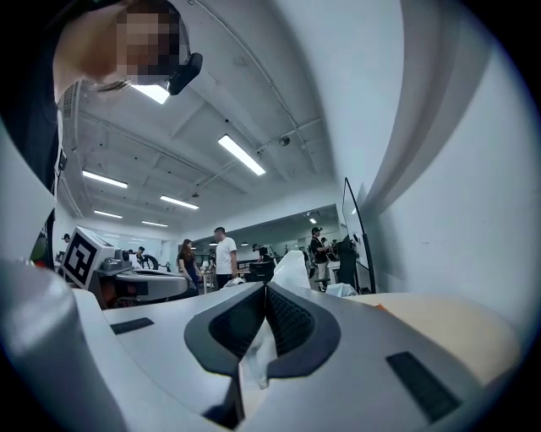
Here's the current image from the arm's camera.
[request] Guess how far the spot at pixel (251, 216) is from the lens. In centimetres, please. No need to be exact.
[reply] Roughly 410 centimetres.
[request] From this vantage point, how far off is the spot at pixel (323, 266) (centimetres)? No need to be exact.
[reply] Around 272 centimetres.
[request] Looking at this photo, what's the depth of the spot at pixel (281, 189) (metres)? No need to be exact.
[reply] 3.77 metres, roughly.
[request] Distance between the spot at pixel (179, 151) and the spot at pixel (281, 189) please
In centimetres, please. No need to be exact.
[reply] Straight line: 283 centimetres.
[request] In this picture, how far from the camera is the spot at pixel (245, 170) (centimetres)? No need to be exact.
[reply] That's 340 centimetres.
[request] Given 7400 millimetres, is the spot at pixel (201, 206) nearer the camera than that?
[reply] yes
